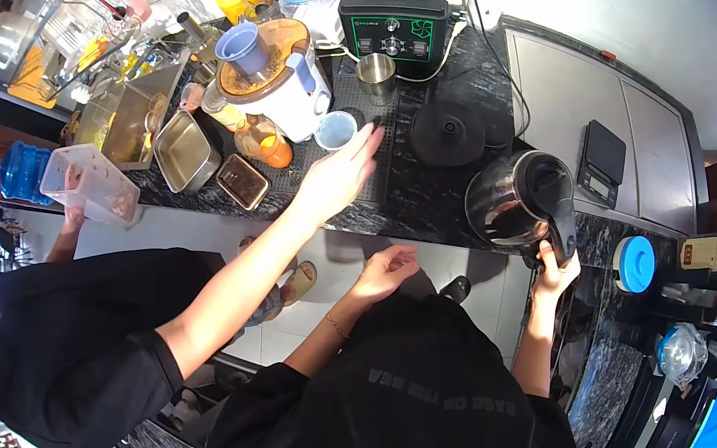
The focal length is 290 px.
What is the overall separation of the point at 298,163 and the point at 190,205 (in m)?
0.309

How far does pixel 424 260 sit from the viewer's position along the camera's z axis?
1386 millimetres

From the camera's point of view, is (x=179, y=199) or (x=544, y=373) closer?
(x=544, y=373)

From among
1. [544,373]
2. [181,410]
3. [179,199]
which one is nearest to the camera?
[544,373]

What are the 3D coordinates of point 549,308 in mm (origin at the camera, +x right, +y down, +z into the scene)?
(292, 124, 348)

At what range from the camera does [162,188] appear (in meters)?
0.662

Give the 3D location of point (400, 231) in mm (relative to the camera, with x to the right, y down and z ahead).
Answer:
(81, 14, 548)

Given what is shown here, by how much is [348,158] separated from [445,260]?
3.624ft

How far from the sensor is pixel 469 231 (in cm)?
52.9

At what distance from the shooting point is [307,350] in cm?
36.1

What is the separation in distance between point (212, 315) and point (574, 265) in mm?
510

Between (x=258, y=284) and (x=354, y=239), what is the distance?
1072 millimetres

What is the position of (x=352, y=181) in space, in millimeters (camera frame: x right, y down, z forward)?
(-9, -59, 394)

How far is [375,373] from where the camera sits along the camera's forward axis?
0.243 metres

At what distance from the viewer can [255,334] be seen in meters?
1.447

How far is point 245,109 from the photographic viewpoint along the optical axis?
1.519 feet

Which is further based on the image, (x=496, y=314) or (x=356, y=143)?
(x=496, y=314)

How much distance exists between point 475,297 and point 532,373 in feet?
3.405

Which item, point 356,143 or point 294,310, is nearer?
point 356,143

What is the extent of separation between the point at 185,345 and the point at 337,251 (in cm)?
117.1

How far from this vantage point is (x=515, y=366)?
0.367m

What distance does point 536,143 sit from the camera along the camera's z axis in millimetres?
529

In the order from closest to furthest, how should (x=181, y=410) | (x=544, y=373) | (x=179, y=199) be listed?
1. (x=544, y=373)
2. (x=179, y=199)
3. (x=181, y=410)
